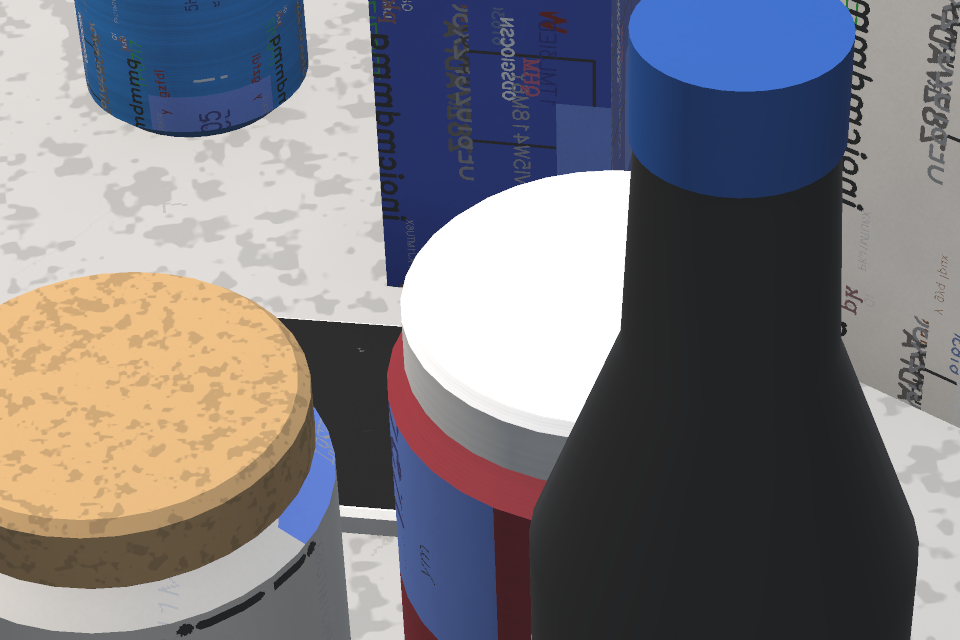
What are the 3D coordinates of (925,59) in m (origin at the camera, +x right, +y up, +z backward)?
(0.097, 0.057, -0.585)

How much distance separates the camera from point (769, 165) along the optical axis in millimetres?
351

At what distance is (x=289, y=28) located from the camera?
734 mm

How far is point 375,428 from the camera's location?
63.2 centimetres

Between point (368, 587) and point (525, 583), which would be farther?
point (368, 587)

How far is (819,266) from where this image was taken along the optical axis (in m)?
0.367

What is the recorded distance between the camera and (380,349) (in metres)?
0.655

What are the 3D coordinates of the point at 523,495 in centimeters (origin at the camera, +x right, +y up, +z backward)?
(0.8, -3.1, -47.3)

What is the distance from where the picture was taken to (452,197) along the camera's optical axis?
664 millimetres

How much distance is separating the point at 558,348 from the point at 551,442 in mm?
21

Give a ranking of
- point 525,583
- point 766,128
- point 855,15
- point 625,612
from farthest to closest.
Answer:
point 855,15 → point 525,583 → point 625,612 → point 766,128

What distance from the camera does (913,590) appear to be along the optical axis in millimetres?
408

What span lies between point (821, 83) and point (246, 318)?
0.454 feet

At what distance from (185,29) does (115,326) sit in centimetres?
27.3

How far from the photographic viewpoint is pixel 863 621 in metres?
0.395

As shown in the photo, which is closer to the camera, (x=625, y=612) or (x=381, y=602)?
(x=625, y=612)

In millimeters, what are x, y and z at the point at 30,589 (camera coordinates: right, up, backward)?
(-72, -43, -426)

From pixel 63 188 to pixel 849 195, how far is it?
22.4 cm

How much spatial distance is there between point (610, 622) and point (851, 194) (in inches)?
9.72

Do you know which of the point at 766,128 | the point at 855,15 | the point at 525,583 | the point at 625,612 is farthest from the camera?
the point at 855,15

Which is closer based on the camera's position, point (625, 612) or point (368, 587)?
point (625, 612)

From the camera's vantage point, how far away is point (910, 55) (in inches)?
23.11

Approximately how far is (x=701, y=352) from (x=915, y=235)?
0.831 feet
